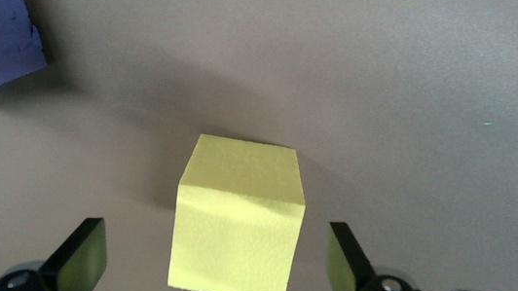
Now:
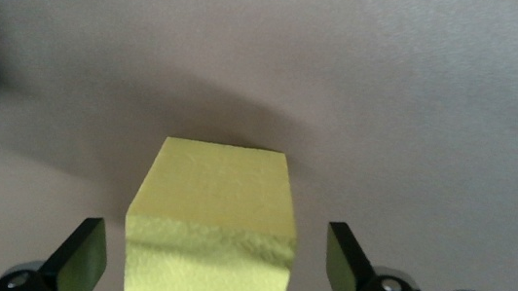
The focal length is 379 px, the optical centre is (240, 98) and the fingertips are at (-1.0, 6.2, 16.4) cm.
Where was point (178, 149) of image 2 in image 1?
[211, 143]
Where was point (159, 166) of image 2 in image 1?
[197, 154]
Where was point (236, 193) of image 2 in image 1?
[258, 174]
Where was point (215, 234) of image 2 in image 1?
[243, 200]
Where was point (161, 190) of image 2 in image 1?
[201, 170]
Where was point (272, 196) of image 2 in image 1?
[285, 177]
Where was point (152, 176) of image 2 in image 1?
[193, 161]
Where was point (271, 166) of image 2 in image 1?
[284, 158]
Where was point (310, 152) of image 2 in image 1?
[315, 148]
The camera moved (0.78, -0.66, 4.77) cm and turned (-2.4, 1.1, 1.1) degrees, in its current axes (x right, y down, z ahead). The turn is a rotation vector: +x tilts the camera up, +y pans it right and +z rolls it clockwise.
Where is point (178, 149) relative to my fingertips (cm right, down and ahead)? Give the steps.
Match in image 1: (211, 143)
Lens distortion: small
With the camera's turn undone = (211, 143) rotated by (2.4, -1.1, -1.1) degrees = (205, 128)
Parallax in x = 205 - 178 = 27 px
Pixels from centre = 205 - 240 = -35 px
Depth = (focal length * move right - pixels from centre * move ahead) / parallax = (379 * 0.78 - (-35) * 4.77) / 27 = (295.62 - (-166.95)) / 27 = 462.57 / 27 = 17.1 cm
Right of the camera = (x - centre x) * depth / focal length = (178 - 240) * 17.1 / 379 = -2.8 cm
Down from the camera = (y - centre y) * depth / focal length = (149 - 98) * 17.1 / 379 = 2.3 cm
From the fingertips = (right, down, depth) - fingertips = (-2.8, 2.3, 17.1) - (-1.0, 6.2, 16.4) = (-1.8, -3.9, 0.7) cm
Is that point where the fingertips would close? no
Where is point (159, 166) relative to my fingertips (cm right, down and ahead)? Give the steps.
Match in image 1: (197, 154)
Lens distortion: small
With the camera's turn undone = (197, 154) rotated by (2.4, -1.1, -1.1) degrees = (191, 139)
Parallax in x = 191 - 159 = 32 px
Pixels from centre = 191 - 240 = -49 px
Depth = (focal length * move right - pixels from centre * move ahead) / parallax = (379 * 0.78 - (-49) * 4.77) / 32 = (295.62 - (-233.73)) / 32 = 529.35 / 32 = 16.5 cm
Right of the camera = (x - centre x) * depth / focal length = (159 - 240) * 16.5 / 379 = -3.5 cm
Down from the camera = (y - centre y) * depth / focal length = (166 - 98) * 16.5 / 379 = 3.0 cm
From the fingertips = (right, down, depth) - fingertips = (-3.5, 3.0, 16.5) - (-1.0, 6.2, 16.4) = (-2.5, -3.2, 0.1) cm
Is that point where the fingertips would close? no
